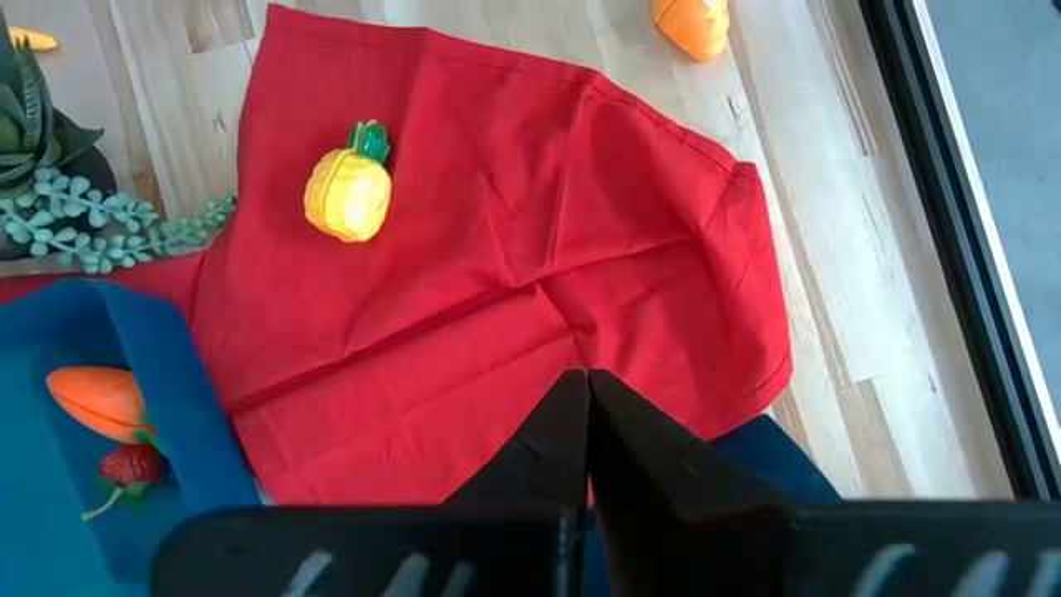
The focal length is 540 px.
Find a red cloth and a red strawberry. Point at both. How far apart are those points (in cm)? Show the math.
Red cloth: pixel (569, 251), depth: about 34.6 cm
Red strawberry: pixel (135, 465), depth: about 32.1 cm
Offset in the image plane: about 29.4 cm
Depth offset = 34.6 - 32.1 = 2.5 cm
Total distance = sqrt(offset in the image plane^2 + depth offset^2) = sqrt(29.4^2 + 2.5^2) = 29.5 cm
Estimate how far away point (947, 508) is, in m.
0.04
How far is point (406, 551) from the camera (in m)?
0.04
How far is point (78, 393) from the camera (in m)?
0.31
